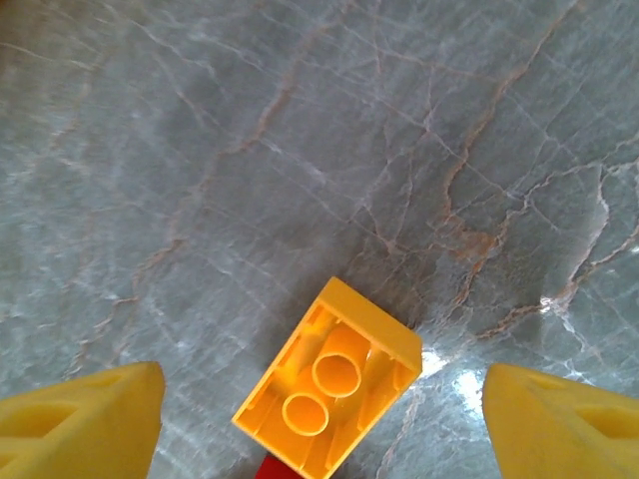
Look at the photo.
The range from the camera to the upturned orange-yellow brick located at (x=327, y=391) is 103 mm.
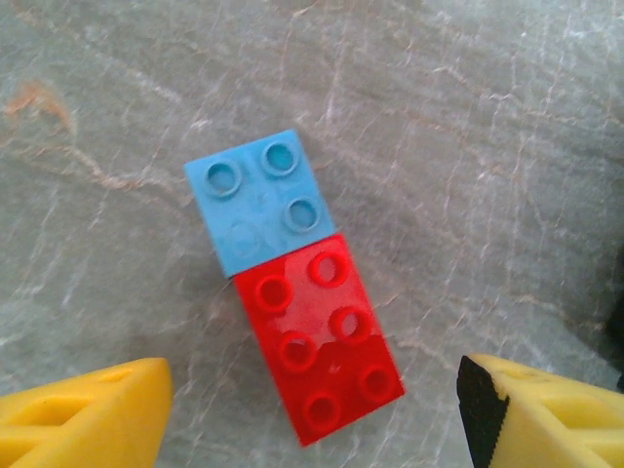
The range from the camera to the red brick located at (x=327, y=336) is 101 mm.
